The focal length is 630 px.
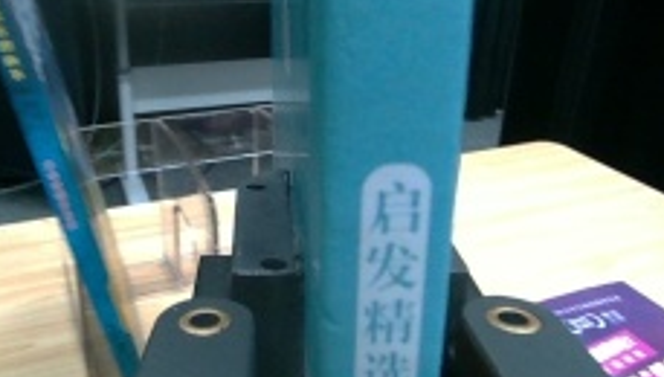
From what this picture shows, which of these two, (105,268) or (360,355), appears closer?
(360,355)

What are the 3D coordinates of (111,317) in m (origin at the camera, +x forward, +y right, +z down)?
(0.246, -0.090, 0.052)

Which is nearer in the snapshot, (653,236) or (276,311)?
(276,311)

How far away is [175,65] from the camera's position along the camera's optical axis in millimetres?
1945

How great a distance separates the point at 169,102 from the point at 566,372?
1988 millimetres

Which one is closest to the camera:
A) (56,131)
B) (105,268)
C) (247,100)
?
(56,131)

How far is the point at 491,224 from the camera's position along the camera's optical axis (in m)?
0.607

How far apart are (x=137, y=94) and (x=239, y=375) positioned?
1.954 m

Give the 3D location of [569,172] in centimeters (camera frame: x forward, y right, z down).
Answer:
(72.7, 25.8, -1.8)

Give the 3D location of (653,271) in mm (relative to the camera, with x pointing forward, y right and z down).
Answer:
(557, 265, 69)

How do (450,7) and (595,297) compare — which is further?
(595,297)

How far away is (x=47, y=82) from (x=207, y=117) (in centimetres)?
23.1

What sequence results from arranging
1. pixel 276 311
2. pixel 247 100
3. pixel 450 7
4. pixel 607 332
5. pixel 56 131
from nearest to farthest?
pixel 450 7 < pixel 276 311 < pixel 56 131 < pixel 607 332 < pixel 247 100

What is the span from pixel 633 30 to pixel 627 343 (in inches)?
56.58

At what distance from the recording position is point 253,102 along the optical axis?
82.14 inches

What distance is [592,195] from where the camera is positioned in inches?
26.78

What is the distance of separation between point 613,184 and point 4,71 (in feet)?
2.156

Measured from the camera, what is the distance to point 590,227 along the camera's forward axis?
0.615 metres

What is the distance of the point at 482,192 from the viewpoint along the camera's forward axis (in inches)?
26.20

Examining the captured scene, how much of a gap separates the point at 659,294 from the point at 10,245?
53.1cm

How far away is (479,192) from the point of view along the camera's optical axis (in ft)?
2.182

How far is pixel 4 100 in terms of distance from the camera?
1.705m

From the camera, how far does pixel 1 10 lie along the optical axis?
0.592ft
